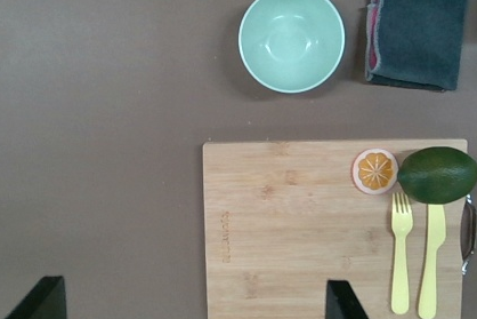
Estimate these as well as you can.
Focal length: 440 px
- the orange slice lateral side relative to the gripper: right
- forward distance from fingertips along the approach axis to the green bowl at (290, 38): 0.392 meters
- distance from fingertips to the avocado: 0.408 meters
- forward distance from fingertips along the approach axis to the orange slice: 0.379 meters
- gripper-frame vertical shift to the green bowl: 0.126 meters up
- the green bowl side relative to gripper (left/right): right
